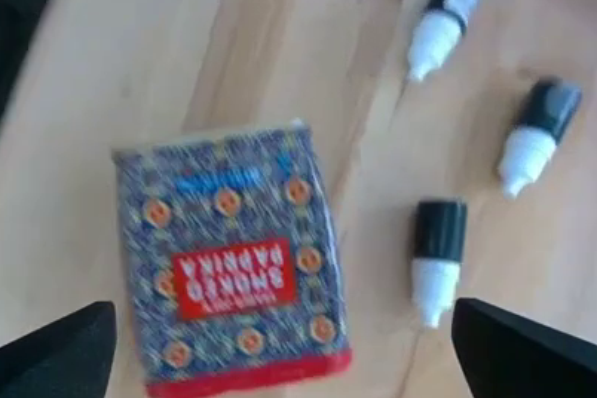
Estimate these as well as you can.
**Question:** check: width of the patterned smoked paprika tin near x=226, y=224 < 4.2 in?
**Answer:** Yes

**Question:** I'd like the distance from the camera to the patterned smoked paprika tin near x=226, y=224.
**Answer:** 15.3 cm

